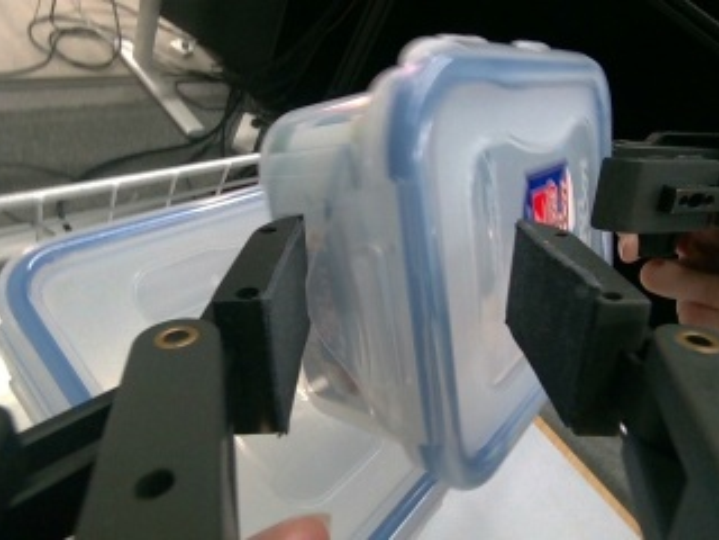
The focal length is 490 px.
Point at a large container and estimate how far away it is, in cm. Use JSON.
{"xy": [412, 165], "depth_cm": 9.4}
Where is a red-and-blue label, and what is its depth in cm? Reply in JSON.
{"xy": [547, 208], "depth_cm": 15.5}
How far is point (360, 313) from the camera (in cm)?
11.9
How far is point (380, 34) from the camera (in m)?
1.41
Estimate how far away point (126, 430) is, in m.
0.06
